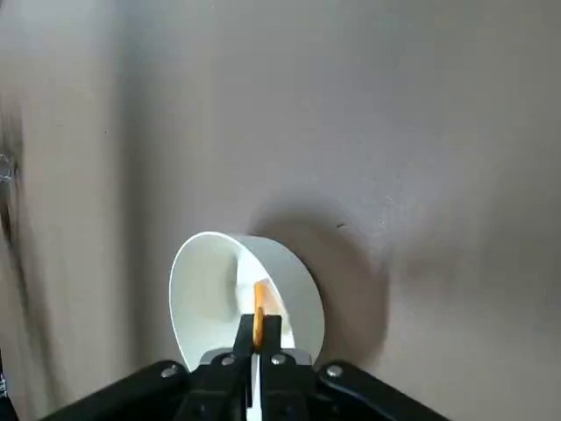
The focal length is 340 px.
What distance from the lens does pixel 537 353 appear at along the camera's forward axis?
141 millimetres

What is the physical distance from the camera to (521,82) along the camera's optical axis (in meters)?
0.134

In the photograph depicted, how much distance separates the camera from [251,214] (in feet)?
0.797

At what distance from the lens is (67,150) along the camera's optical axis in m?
0.465

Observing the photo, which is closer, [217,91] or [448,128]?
[448,128]

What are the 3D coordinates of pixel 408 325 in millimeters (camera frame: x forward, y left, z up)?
(177, -66, -60)

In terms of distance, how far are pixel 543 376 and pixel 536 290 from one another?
0.037 m

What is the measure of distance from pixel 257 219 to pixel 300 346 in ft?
0.304

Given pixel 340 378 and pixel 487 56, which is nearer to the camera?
pixel 340 378

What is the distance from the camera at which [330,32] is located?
0.185m

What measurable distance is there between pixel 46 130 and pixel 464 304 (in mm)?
589

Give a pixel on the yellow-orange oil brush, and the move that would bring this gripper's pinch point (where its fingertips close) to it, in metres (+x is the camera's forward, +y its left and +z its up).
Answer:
(258, 311), offset (-0.004, 0.002, 0.010)

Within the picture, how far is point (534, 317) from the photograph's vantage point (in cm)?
14.1

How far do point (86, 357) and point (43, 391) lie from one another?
1.115 feet

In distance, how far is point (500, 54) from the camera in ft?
0.450

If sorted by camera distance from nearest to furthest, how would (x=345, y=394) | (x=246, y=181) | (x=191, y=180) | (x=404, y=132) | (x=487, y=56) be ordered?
(x=345, y=394) < (x=487, y=56) < (x=404, y=132) < (x=246, y=181) < (x=191, y=180)

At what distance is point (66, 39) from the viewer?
42.1 centimetres

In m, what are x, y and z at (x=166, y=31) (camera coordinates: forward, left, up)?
(0.283, 0.096, 0.152)
